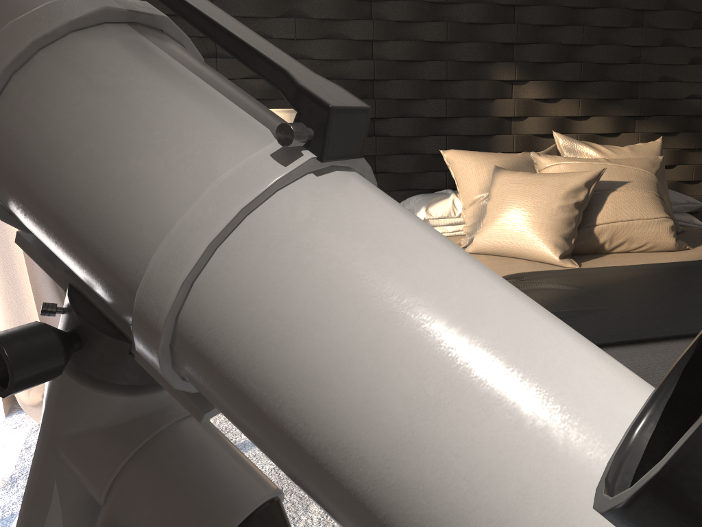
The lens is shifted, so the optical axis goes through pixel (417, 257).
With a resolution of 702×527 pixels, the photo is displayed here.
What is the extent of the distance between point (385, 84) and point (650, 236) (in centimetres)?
159

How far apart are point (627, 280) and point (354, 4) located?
202cm

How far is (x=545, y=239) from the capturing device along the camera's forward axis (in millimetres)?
2397

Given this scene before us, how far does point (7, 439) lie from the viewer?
7.63 feet

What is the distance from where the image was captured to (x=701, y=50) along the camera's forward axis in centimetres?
364

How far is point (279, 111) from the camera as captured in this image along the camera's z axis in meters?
2.49

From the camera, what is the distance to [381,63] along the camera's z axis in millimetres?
3202

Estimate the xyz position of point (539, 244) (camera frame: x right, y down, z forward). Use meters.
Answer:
(0.49, -0.05, 2.41)

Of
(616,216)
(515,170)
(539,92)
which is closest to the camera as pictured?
(616,216)

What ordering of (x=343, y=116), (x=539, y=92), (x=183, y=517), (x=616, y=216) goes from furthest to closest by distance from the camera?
(x=539, y=92)
(x=616, y=216)
(x=183, y=517)
(x=343, y=116)

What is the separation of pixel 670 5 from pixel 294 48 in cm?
219

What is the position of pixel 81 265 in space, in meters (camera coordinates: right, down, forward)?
(-0.12, 0.00, 0.21)

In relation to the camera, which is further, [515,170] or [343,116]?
[515,170]

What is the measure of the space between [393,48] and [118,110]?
3.19m

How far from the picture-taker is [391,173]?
336 centimetres

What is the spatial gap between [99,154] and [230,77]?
122 inches

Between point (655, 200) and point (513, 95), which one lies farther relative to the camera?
point (513, 95)

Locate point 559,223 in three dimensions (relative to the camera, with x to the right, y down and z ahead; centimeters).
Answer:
(57, -14, 242)

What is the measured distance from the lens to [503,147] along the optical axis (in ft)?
11.4

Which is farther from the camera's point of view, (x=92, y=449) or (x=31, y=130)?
(x=92, y=449)

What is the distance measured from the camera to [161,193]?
0.19 m

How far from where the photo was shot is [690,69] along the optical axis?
362 cm

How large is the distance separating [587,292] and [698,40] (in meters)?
2.38
